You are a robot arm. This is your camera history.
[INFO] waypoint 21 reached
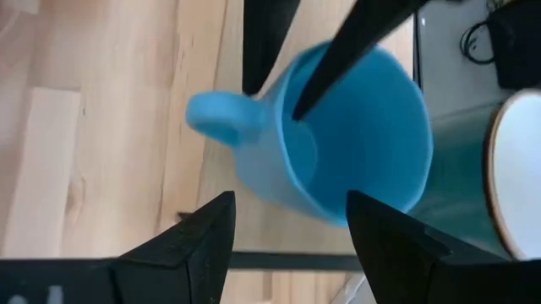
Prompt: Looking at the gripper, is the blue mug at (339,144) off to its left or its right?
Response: Right

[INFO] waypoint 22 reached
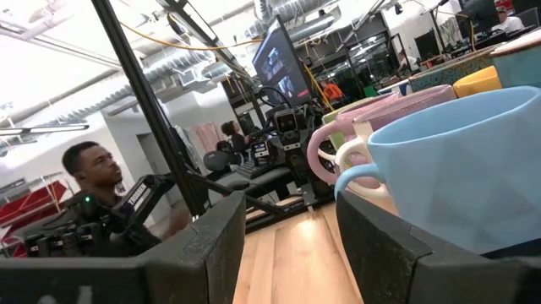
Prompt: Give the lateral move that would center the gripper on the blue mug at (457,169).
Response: 3.2 inches right

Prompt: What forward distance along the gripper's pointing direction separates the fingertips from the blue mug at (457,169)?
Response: 0.9 inches

